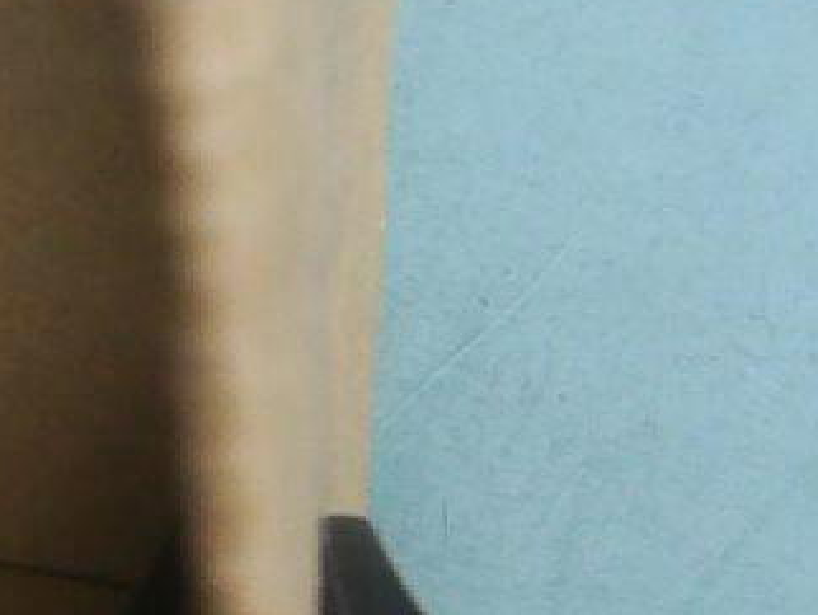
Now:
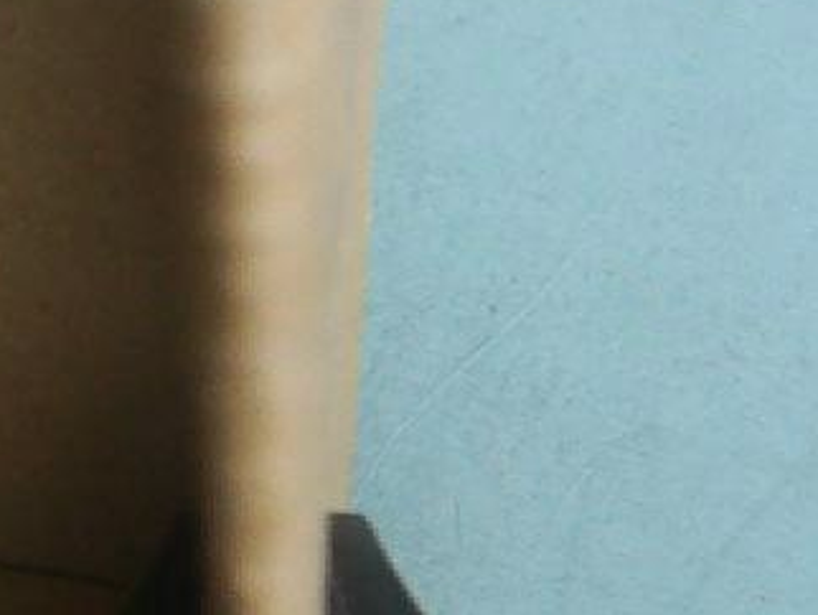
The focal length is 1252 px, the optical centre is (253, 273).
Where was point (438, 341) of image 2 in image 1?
[426, 335]
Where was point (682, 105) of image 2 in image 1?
[686, 88]
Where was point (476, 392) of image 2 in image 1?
[466, 388]
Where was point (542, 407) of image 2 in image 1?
[535, 404]
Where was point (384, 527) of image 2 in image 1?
[381, 527]
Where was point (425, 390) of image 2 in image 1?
[412, 385]
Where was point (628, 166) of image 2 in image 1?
[628, 152]
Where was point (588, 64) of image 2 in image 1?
[586, 46]
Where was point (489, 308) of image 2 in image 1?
[479, 300]
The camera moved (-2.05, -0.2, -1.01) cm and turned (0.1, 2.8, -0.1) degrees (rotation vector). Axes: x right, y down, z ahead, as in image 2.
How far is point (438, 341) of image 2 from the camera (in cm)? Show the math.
Same point in image 1: (426, 335)
Lens distortion: small
Without the rotation = (426, 335) rotated by (-0.1, -2.8, 0.1) degrees = (364, 337)
Shift in x = 364 − 438 = -74 px
Pixels from centre = 364 − 253 = 111 px
Depth = (focal length × move right − pixels from centre × move ahead) ÷ shift = (1252 × (-2.05) − 111 × (-1.01)) ÷ (-74) = (-2566.6 − (-112.11)) ÷ (-74) = -2454.49 ÷ (-74) = 33.2 cm
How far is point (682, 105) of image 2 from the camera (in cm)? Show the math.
Same point in image 1: (686, 88)
Lens distortion: small
Without the rotation = (686, 88) rotated by (-0.1, -2.8, 0.1) degrees = (619, 94)
Shift in x = 619 − 682 = -63 px
Pixels from centre = 619 − 253 = 366 px
Depth = (focal length × move right − pixels from centre × move ahead) ÷ shift = (1252 × (-2.05) − 366 × (-1.01)) ÷ (-63) = (-2566.6 − (-369.66)) ÷ (-63) = -2196.94 ÷ (-63) = 34.9 cm
